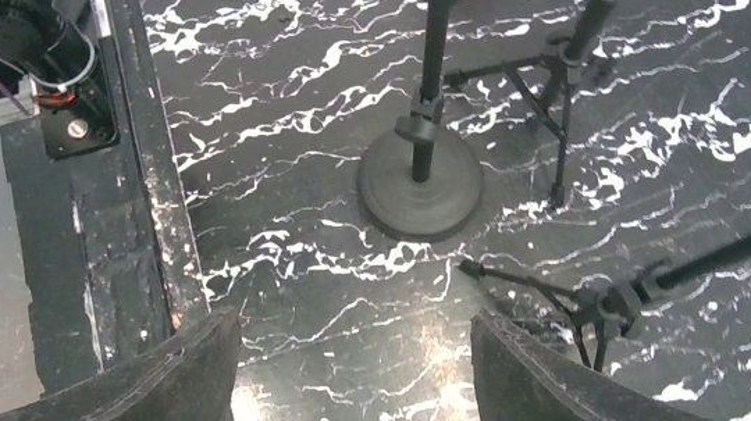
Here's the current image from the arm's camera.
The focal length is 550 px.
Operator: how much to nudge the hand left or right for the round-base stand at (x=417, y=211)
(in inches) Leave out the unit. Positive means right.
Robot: 2.2
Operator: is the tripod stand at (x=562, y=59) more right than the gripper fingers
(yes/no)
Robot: Yes
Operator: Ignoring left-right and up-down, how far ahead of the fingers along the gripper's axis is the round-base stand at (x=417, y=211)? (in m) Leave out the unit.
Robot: 0.265
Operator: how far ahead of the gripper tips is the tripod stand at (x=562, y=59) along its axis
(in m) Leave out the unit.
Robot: 0.310
